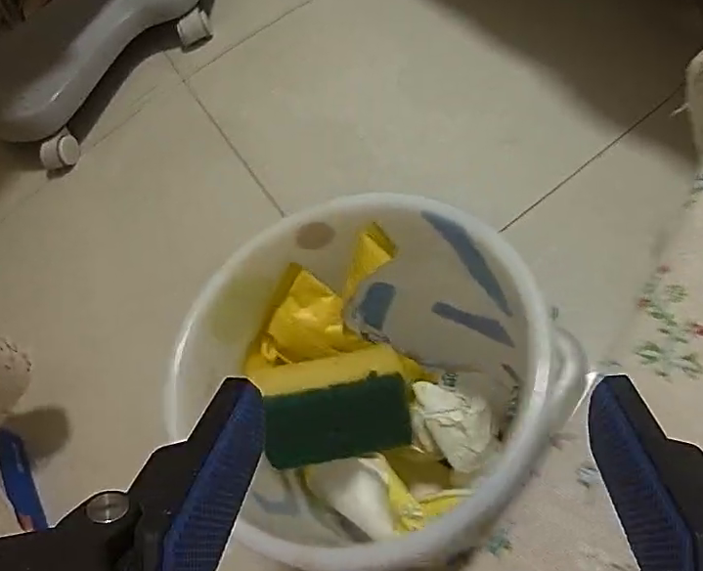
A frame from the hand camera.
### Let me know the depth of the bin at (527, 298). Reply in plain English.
Close to 246 millimeters.

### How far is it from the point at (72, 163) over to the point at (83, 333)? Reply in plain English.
About 334 millimeters.

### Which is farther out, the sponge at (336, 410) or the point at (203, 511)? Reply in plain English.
the sponge at (336, 410)

